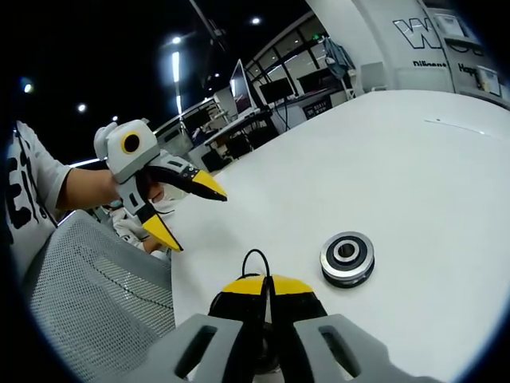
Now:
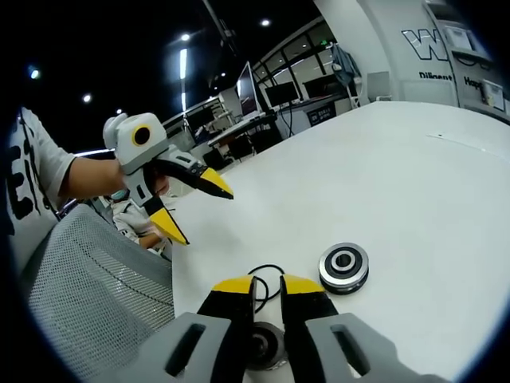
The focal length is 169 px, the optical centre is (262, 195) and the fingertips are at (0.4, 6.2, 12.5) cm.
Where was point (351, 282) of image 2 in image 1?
[356, 273]
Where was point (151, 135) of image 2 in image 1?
[141, 142]
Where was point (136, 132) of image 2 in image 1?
[125, 140]
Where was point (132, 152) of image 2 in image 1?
[123, 160]
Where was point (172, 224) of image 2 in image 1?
[165, 231]
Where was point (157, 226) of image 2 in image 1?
[151, 233]
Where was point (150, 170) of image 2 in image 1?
[143, 177]
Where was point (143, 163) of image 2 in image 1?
[134, 171]
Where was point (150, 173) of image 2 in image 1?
[143, 180]
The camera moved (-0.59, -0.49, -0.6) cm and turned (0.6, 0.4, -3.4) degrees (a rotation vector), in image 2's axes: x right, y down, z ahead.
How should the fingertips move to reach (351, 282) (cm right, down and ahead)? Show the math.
In image 1: (356, 273)
Lens distortion: too large to triangulate
Depth ≈ 10.0 cm
Right of the camera ≈ 6.6 cm
Down from the camera ≈ 6.3 cm
From the fingertips = (right, down, depth) - fingertips = (6.6, 6.3, 10.0) - (0.4, 6.2, 12.5) = (6.2, 0.1, -2.5) cm
Is that point where the fingertips would close? no
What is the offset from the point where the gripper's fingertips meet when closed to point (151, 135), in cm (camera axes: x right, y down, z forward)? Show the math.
In image 1: (141, 142)
Lens distortion: too large to triangulate
Depth ≈ 17.5 cm
Right of the camera ≈ -14.4 cm
Down from the camera ≈ -7.9 cm
From the fingertips = (right, down, depth) - fingertips = (-14.4, -7.9, 17.5) - (0.4, 6.2, 12.5) = (-14.8, -14.1, 5.0) cm
Is that point where the fingertips would close? no
